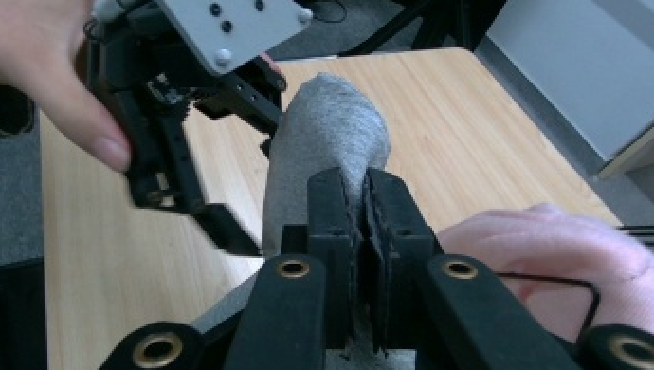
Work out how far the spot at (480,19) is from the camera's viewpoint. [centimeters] 143.3
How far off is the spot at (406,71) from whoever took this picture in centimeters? 58.9
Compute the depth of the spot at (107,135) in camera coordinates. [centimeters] 18.1
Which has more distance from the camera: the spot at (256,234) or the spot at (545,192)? spot at (545,192)
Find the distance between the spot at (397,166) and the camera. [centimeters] 47.7
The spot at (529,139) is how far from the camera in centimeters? 55.8
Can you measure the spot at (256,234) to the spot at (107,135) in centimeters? 22.1
